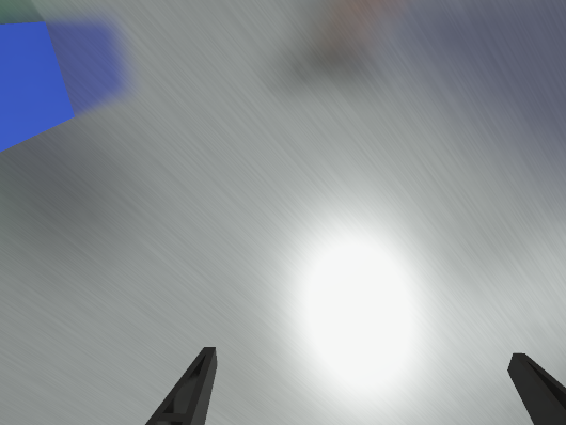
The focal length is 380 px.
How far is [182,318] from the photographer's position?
35.0 cm

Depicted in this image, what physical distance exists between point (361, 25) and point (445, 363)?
0.993 feet

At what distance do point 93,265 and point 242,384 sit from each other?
0.604ft

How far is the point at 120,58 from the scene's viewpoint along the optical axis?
245 mm

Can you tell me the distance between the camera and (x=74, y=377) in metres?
0.398

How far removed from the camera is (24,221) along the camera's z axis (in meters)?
0.311

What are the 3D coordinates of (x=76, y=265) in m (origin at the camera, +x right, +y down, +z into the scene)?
(-0.172, 0.044, 0.329)

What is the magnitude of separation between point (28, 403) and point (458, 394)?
1.465ft

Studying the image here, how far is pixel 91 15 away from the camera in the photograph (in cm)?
23.5

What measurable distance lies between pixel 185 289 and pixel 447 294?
0.727 ft

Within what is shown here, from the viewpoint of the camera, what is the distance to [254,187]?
0.927 ft

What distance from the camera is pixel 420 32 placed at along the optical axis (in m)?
0.225

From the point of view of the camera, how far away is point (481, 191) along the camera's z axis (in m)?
0.271

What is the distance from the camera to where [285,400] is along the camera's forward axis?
396 millimetres

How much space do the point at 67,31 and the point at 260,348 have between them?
0.953ft

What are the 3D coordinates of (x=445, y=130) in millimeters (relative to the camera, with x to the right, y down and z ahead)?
(109, -55, 252)

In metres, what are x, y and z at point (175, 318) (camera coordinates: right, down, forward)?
(-0.096, 0.095, 0.351)
